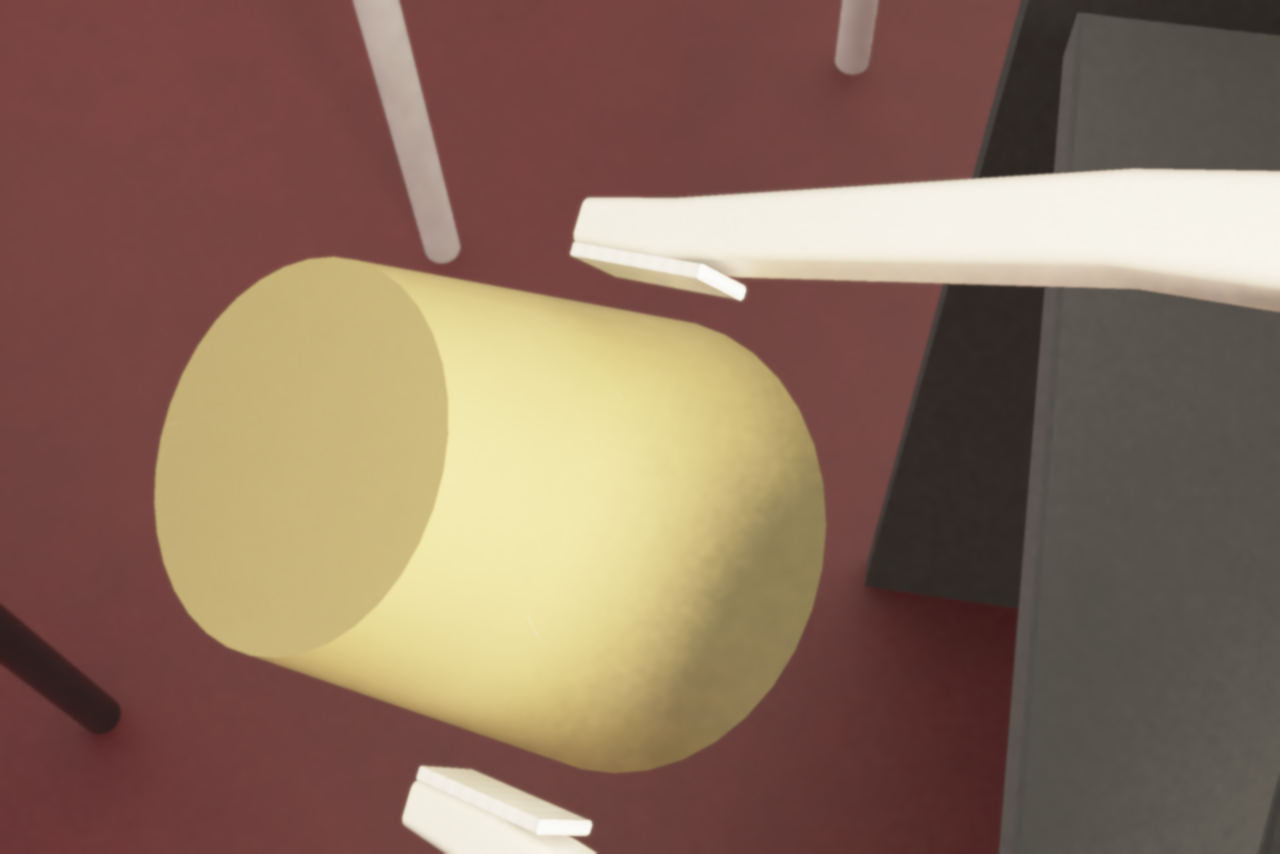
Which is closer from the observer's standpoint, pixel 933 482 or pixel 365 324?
pixel 365 324

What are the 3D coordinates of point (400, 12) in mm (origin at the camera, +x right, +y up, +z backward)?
(-154, 266, -1103)

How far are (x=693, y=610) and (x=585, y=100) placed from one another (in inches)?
48.25

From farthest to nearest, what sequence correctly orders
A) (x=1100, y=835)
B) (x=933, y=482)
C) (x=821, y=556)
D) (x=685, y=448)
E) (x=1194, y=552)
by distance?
1. (x=933, y=482)
2. (x=1194, y=552)
3. (x=1100, y=835)
4. (x=821, y=556)
5. (x=685, y=448)

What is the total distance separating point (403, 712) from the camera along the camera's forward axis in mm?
1227

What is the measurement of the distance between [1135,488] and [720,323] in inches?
33.80

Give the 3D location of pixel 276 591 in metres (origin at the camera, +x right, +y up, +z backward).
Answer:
(-0.047, -0.021, -0.223)

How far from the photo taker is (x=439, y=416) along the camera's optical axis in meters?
0.213

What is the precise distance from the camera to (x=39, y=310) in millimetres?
1369

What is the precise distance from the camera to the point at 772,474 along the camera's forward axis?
260 millimetres

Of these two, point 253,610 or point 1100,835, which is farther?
point 1100,835

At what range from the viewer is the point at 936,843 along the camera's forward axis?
3.868ft

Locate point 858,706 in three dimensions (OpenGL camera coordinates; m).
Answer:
(0.155, -0.198, -1.219)

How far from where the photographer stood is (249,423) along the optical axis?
233 millimetres

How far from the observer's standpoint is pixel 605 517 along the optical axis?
232 mm

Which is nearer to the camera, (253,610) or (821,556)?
(253,610)

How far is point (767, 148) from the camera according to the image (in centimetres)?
141.1

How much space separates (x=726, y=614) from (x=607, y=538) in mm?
29

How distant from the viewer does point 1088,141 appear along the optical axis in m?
0.546

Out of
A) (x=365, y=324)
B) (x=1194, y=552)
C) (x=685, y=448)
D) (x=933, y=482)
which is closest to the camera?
(x=365, y=324)

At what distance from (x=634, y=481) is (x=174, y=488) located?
2.52 inches

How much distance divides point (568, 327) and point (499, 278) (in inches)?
44.67
